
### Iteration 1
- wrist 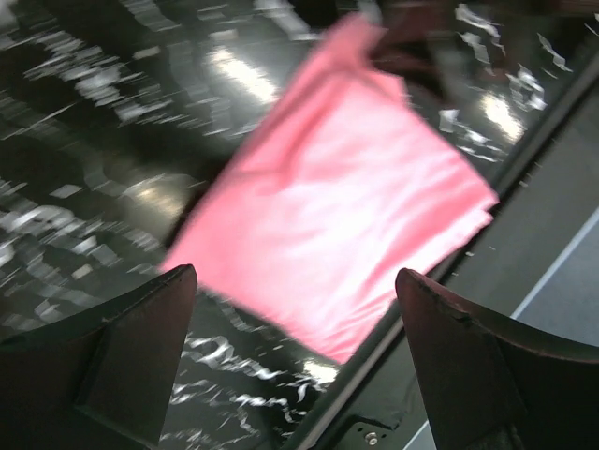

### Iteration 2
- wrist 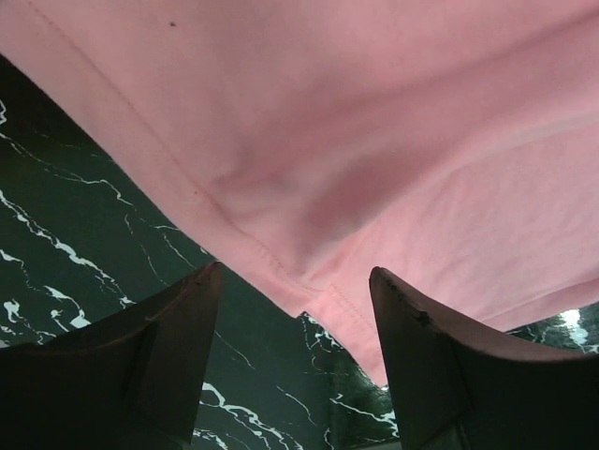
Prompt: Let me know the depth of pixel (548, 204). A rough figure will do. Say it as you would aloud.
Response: sixteen centimetres

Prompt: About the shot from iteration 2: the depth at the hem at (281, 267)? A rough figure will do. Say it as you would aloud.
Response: eighteen centimetres

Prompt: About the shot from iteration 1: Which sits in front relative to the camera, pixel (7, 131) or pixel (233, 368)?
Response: pixel (7, 131)

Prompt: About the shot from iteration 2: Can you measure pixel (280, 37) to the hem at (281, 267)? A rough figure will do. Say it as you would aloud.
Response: ten centimetres

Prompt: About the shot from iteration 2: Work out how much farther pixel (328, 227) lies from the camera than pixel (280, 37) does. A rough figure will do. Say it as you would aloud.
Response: four centimetres

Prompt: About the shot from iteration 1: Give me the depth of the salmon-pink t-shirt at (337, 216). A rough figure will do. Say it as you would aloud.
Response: twenty-six centimetres

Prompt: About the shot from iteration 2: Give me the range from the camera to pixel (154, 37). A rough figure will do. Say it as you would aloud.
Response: fourteen centimetres

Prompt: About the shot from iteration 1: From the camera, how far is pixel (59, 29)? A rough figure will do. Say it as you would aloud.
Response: twenty centimetres

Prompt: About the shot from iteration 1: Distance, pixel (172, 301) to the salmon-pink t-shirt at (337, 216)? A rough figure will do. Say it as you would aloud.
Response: sixteen centimetres

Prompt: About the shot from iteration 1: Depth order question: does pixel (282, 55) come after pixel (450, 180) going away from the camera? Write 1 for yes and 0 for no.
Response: 0

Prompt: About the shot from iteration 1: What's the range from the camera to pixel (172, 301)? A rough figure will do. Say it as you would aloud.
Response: twelve centimetres

